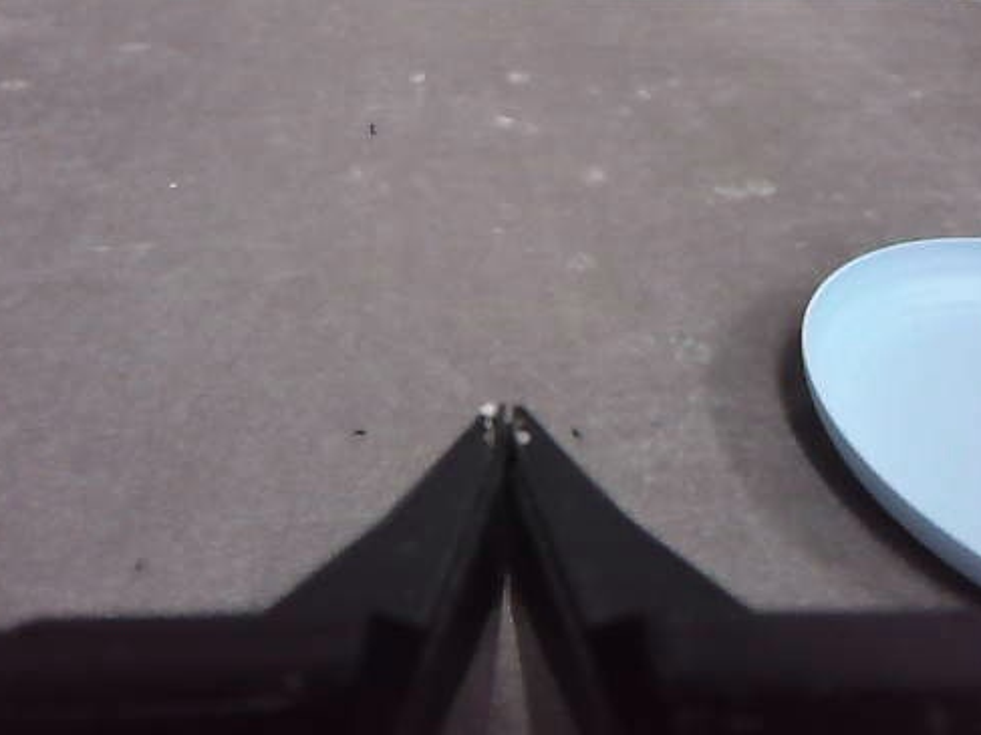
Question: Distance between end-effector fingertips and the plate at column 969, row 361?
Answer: ~278 mm.

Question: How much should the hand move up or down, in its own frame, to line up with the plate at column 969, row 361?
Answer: 88 mm down.

